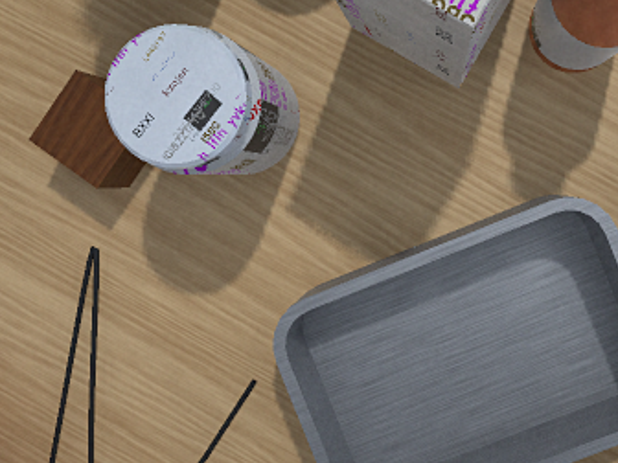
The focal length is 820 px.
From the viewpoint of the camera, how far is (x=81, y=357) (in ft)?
1.672

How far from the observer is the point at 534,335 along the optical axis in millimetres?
463

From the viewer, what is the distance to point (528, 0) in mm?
453

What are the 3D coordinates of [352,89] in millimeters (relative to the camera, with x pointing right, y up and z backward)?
(25, 83, -473)

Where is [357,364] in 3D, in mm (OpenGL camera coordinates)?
(29, -78, -480)

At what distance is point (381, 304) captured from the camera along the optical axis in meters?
0.476

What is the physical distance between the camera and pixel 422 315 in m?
0.472

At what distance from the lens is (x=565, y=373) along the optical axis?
1.514 ft

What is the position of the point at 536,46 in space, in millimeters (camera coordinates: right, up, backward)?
(128, 104, -444)

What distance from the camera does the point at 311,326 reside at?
48.3 centimetres

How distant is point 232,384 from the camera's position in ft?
1.628

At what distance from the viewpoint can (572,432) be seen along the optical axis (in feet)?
1.417
